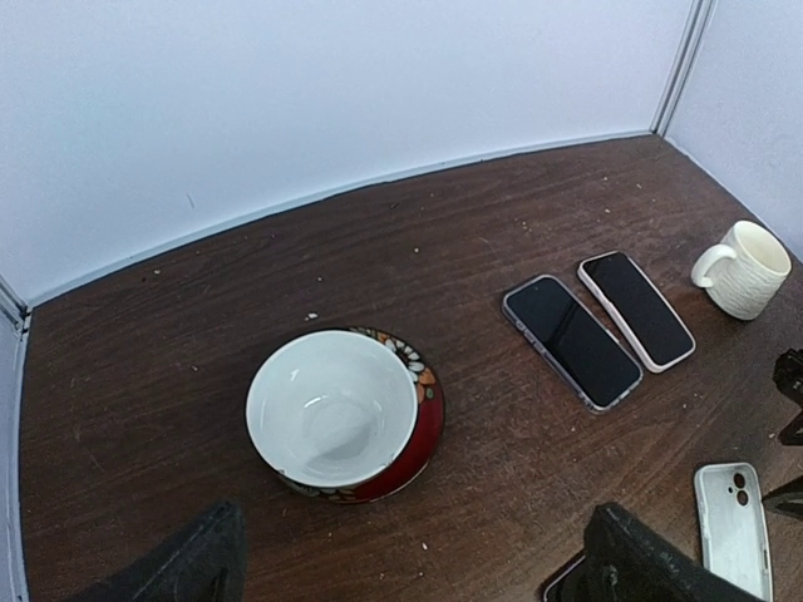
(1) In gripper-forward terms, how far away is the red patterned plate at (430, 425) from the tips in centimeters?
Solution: around 19.2 centimeters
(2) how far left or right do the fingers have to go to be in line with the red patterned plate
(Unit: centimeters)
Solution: 1.1 centimeters right
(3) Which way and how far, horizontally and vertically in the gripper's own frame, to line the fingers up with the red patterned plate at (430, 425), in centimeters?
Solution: 1.1 centimeters right and 12.3 centimeters down
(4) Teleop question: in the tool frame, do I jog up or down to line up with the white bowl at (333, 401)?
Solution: down
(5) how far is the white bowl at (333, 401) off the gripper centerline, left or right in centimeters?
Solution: 6.5 centimeters left
